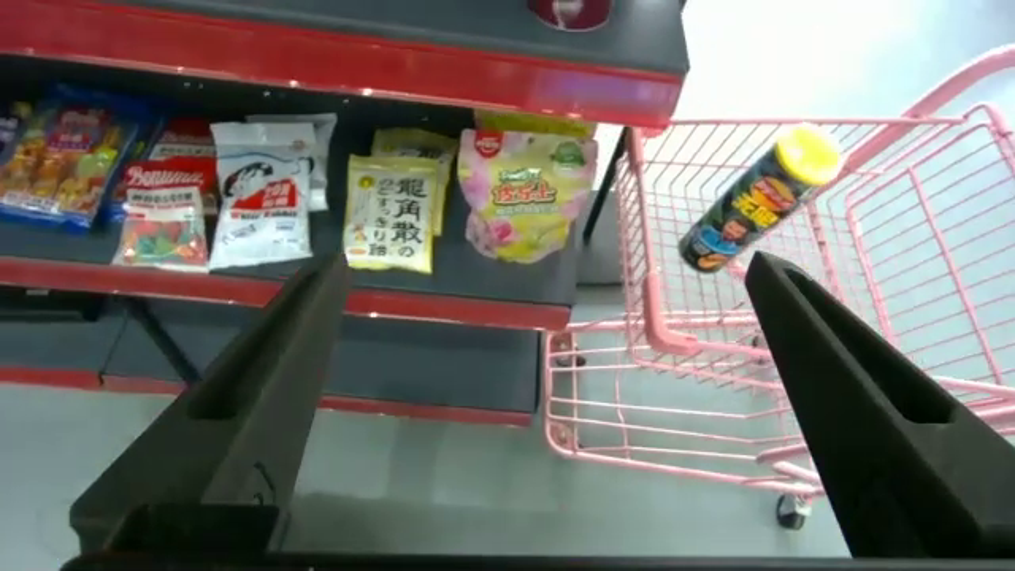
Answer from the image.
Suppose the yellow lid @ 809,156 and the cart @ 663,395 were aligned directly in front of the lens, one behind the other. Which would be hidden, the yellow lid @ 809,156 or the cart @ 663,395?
The cart
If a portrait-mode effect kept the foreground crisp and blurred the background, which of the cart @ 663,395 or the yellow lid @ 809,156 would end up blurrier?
The cart
